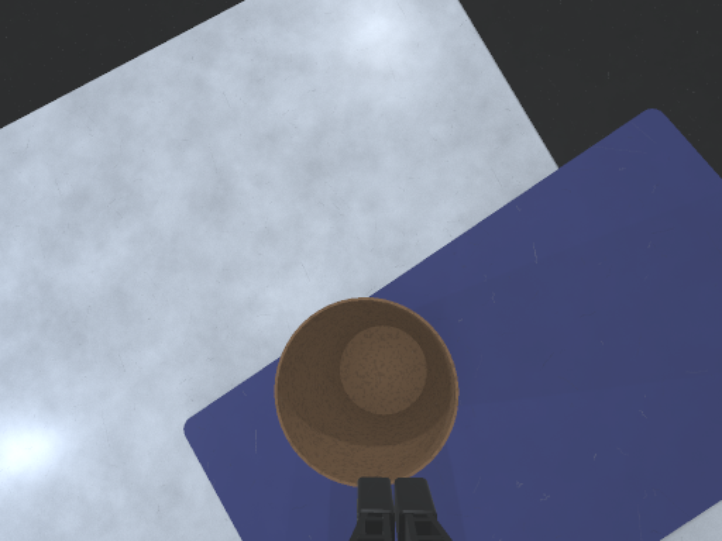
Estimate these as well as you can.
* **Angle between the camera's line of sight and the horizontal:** 80°
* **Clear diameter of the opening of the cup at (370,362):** 0.08 meters
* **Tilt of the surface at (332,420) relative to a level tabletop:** 85°
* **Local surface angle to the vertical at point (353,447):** 4°
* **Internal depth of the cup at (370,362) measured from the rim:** 0.13 meters
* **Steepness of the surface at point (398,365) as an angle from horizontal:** 0°
